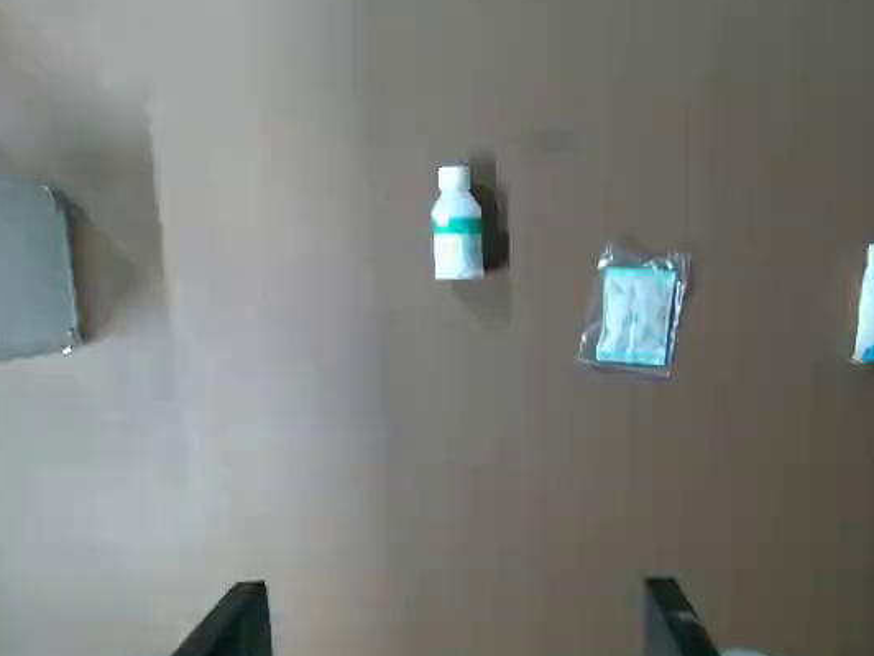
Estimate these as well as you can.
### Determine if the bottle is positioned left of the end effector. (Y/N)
Y

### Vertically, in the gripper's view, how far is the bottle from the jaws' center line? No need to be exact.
Up: 14 cm

